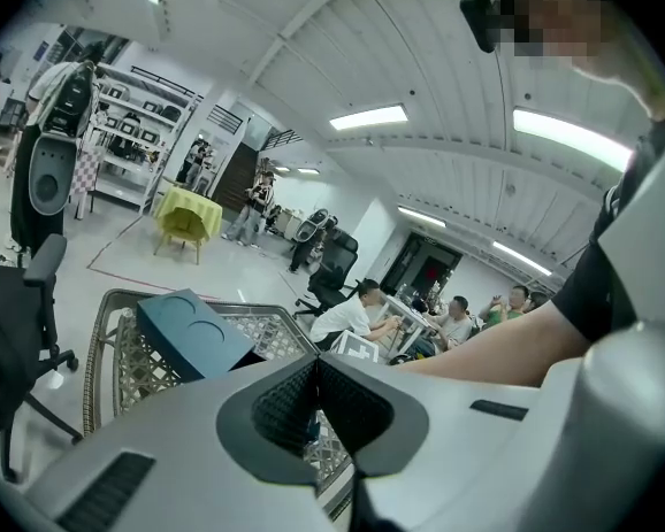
(1) Is the distance from the camera to the surface at (394,144) smaller than the distance from the camera to the surface at (333,182)?
Options: No | Yes
Solution: Yes
(2) Is the surface at (289,115) at a shallower depth than the surface at (338,301)?
Options: No | Yes
Solution: No
(3) I'd like the distance from the camera to the surface at (422,200).
Options: 41 cm | 179 cm | 85 cm | 377 cm
Solution: 377 cm
